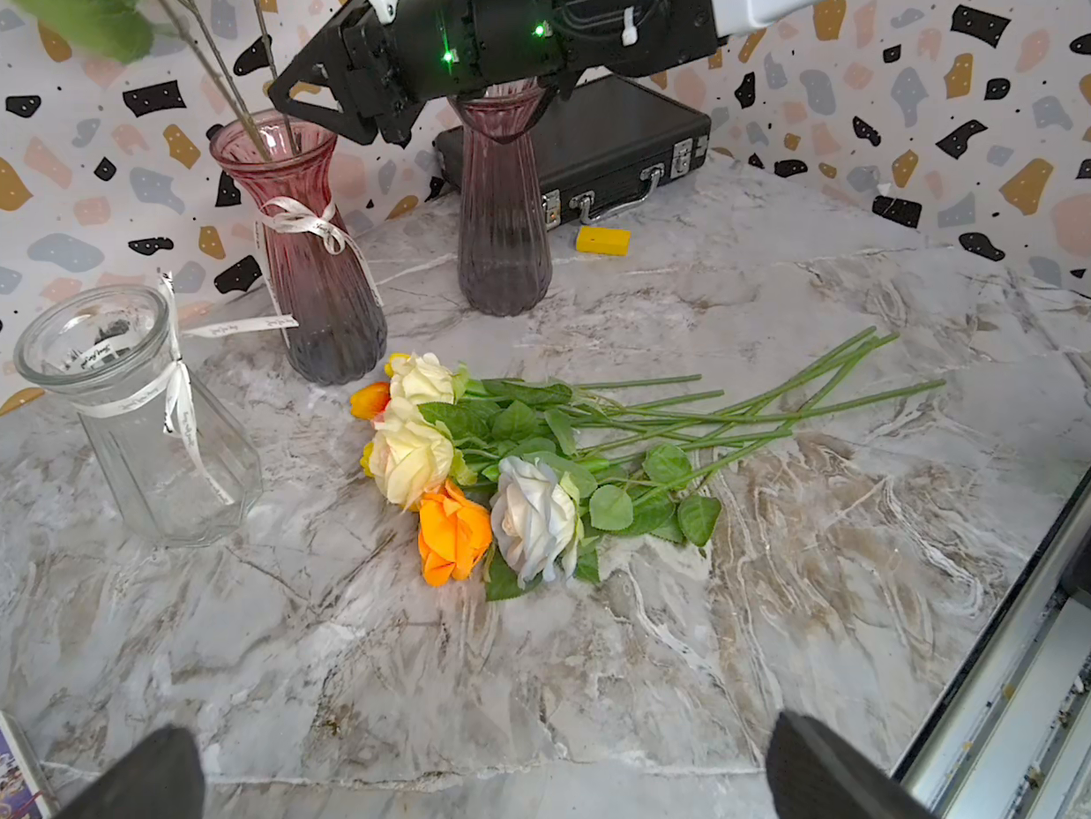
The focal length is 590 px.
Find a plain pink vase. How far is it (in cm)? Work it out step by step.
Pixel: (502, 231)
Edges: (461, 199), (540, 196)
Size in the image = sqrt((540 - 461)^2 + (199 - 196)^2) = 79 px
Physical size: about 7.5 cm
Depth = focal length * physical size / size in the image = 590 * 7.5 / 79 = 56.0 cm
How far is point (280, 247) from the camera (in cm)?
48.0
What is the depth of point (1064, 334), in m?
0.569
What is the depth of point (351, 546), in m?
0.470
